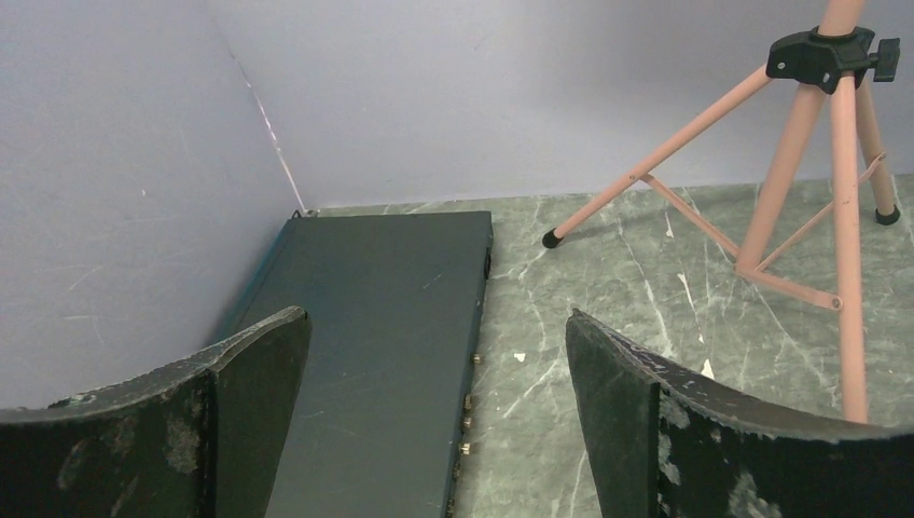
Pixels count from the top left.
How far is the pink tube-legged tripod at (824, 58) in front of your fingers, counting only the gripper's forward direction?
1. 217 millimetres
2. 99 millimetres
1. 217 millimetres
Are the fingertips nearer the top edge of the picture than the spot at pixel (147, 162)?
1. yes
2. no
2. no
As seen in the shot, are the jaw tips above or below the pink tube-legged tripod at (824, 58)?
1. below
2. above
1. below
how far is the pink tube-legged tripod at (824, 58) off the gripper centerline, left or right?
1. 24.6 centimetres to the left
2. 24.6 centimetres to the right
2. 24.6 centimetres to the right
